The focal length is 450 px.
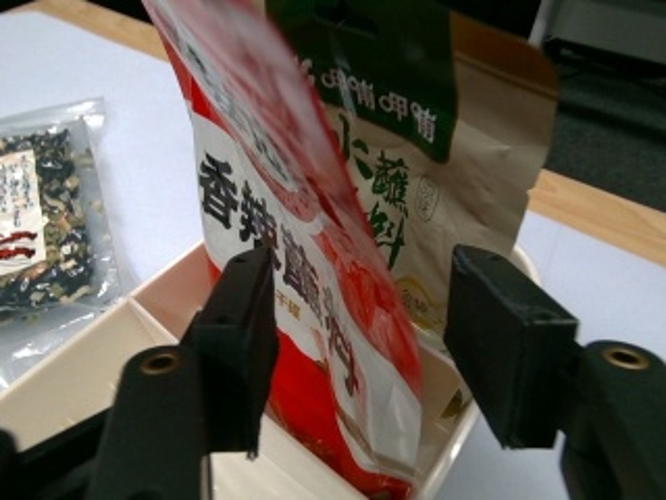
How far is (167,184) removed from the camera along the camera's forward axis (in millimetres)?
322

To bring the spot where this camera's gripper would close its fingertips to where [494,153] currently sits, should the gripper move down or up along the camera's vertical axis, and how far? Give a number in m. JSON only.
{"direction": "up", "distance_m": 0.031}

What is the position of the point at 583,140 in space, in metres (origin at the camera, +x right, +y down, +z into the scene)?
(0.810, -0.353, 1.471)

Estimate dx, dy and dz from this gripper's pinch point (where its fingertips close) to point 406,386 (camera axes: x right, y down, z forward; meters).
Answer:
(0.008, 0.021, -0.021)

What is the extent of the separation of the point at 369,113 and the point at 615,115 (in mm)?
1758

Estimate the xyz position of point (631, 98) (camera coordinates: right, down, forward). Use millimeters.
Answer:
(1073, -543, 1636)

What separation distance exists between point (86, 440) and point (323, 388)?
0.328 feet

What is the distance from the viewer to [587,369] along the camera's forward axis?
0.065 metres

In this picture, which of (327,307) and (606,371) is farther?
(327,307)

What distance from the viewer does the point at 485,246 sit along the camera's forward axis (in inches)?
5.43

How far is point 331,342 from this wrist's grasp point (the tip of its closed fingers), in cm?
2.7

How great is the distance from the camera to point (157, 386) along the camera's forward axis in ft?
0.198

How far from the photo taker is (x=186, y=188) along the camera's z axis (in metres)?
0.319

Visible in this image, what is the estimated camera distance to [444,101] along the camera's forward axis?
11.9 centimetres

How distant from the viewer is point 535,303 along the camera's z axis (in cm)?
7.5

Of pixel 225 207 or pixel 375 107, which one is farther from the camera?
pixel 225 207

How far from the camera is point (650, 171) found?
1.369m

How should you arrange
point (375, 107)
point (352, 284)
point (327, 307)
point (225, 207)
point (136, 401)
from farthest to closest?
point (225, 207), point (375, 107), point (327, 307), point (352, 284), point (136, 401)

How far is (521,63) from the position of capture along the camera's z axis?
0.095 metres

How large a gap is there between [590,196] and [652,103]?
1654 millimetres

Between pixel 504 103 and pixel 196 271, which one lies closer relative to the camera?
pixel 504 103

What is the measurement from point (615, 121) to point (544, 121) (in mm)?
1749

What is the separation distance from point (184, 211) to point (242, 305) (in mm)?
246

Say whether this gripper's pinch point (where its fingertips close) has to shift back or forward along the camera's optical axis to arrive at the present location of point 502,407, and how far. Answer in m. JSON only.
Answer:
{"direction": "back", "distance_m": 0.036}

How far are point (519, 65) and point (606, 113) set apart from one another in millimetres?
1784

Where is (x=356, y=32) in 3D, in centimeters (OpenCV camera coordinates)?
(0.7, -6.1, 12.7)

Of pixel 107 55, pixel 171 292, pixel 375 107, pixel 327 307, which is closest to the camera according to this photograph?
pixel 327 307
